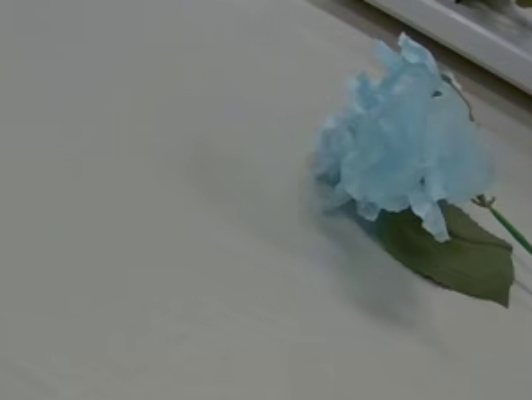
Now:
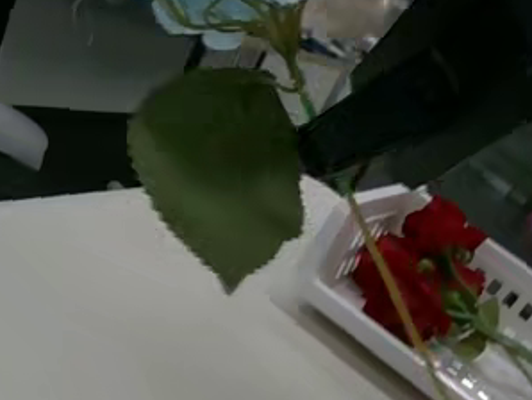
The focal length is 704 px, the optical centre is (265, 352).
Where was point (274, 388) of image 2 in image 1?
[316, 87]
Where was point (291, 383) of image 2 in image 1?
[334, 79]
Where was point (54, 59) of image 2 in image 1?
out of view
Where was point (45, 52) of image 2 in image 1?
out of view
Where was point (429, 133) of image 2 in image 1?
out of view
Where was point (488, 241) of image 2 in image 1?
out of view
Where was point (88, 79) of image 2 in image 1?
out of view
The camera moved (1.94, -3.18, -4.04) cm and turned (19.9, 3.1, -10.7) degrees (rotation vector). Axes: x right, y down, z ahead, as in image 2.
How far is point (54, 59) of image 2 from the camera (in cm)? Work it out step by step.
Match in image 1: out of view, so can't triangulate
Estimated depth ≈ 252.1 cm
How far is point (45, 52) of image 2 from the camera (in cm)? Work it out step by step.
Match in image 1: out of view, so can't triangulate
Estimated depth ≈ 246.4 cm
